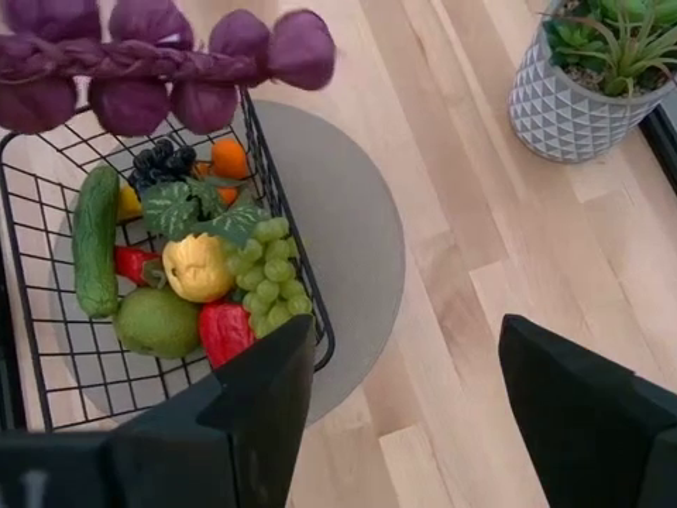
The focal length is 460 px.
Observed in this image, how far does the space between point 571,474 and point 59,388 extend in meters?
0.494

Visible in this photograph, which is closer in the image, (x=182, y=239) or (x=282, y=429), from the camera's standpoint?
(x=282, y=429)

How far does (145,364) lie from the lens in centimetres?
45.7

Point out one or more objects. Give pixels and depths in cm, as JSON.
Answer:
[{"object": "cucumber", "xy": [96, 242], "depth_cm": 42.0}]

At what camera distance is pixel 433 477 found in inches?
15.81

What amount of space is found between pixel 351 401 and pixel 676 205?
386mm

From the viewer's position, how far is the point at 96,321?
464mm

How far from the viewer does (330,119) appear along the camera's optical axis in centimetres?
51.4

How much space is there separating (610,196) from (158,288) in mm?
447

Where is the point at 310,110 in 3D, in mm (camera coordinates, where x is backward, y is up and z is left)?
(-519, 162, 30)

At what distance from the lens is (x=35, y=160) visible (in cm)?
54.7

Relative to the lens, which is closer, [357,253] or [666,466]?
[666,466]

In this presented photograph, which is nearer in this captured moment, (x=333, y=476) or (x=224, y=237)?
(x=224, y=237)

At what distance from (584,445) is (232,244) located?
0.992 ft

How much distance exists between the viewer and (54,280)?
19.92 inches

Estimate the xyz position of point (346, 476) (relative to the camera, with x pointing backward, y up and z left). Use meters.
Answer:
(-0.409, -0.198, -0.007)

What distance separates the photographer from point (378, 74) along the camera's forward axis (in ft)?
1.715

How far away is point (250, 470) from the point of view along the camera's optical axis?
0.219 ft
